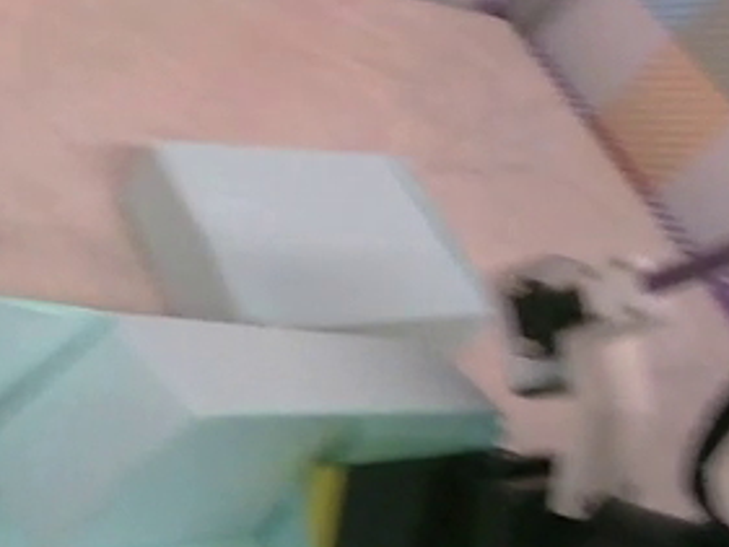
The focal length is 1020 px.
distance camera to the spot at (37, 32): 50.0 cm
the spot at (227, 314) ↔ the spot at (24, 517) distance: 18.7 cm
the spot at (141, 177) camera distance: 44.3 cm
the spot at (227, 314) compared to the spot at (81, 81), nearer: the spot at (227, 314)
the spot at (252, 537) z-depth: 38.1 cm
distance camera to the spot at (618, 384): 30.0 cm
depth of the spot at (24, 517): 22.0 cm
the spot at (141, 177) to the spot at (81, 81) dist: 8.8 cm
